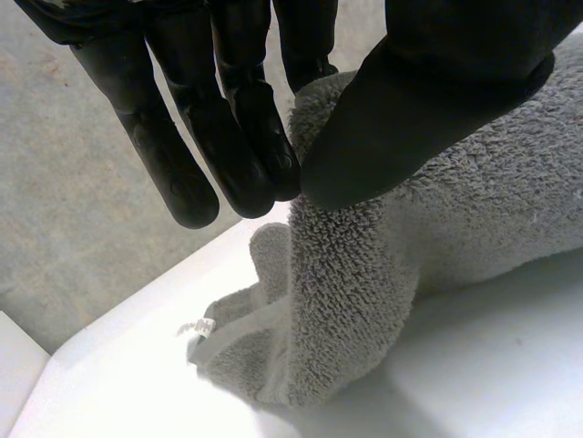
How far is the surface at (80, 105) located from the small white label @ (203, 328), in centimeters? A rough figure will do. Return JSON. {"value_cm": 47}
how far past the surface at (131, 356) is the surface at (15, 362), depth-wise
In centimeters, please. A rough figure will do. Return JSON. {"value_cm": 11}
From where the camera is, is the surface at (32, 349) the more distant one compared to the surface at (199, 411)? Return JSON. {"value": true}
please estimate depth for the surface at (157, 372)
In centimeters, please. A rough figure will do. Return JSON. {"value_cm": 39}
What's the range from the camera to the small white label @ (203, 328), in centimeters? A rough figure will do. Return JSON. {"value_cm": 41}
distance from camera to the surface at (238, 396), in centimeters? A rough figure will do. Return JSON. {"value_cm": 29}
